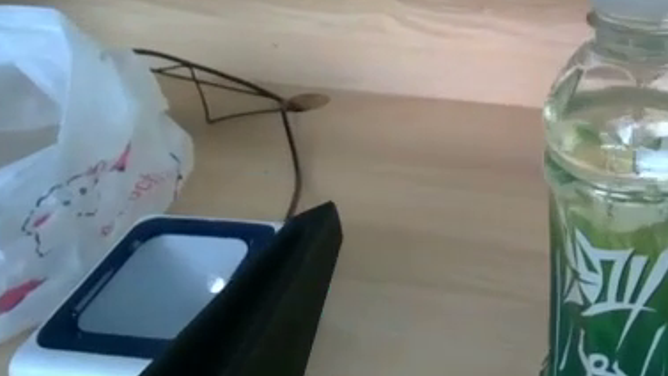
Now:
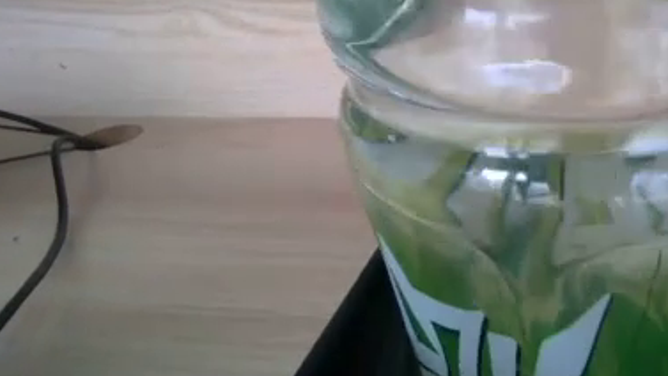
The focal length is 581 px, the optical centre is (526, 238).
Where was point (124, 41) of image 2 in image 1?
[324, 31]
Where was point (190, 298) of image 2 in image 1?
[398, 222]
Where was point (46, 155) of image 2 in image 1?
[272, 113]
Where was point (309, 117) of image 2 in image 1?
[454, 99]
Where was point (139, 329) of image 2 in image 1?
[369, 237]
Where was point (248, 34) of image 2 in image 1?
[419, 33]
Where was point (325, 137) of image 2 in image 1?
[472, 117]
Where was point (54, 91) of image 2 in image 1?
[264, 63]
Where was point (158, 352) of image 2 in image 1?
[386, 252]
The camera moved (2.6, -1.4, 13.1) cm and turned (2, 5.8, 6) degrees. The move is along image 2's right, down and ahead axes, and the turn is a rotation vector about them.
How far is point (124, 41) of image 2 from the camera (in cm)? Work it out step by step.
Match in image 1: (324, 31)
Lens distortion: small
With the camera's turn undone = (324, 31) rotated by (-2, -5.8, -6) degrees = (238, 71)
Shift in x = 238 - 124 = 114 px
Pixels from centre = 238 - 526 = -288 px
Depth = (focal length * move right - pixels from centre * move ahead) / shift = (581 * 2.6 - (-288) * 13.1) / 114 = (1510.6 - (-3772.8)) / 114 = 5283.4 / 114 = 46.3 cm
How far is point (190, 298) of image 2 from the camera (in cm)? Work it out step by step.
Match in image 1: (398, 222)
Lens distortion: small
With the camera's turn undone = (398, 222) rotated by (-2, -5.8, -6) degrees = (335, 259)
Shift in x = 335 - 190 = 145 px
Pixels from centre = 335 - 526 = -191 px
Depth = (focal length * move right - pixels from centre * move ahead) / shift = (581 * 2.6 - (-191) * 13.1) / 145 = (1510.6 - (-2502.1)) / 145 = 4012.7 / 145 = 27.7 cm
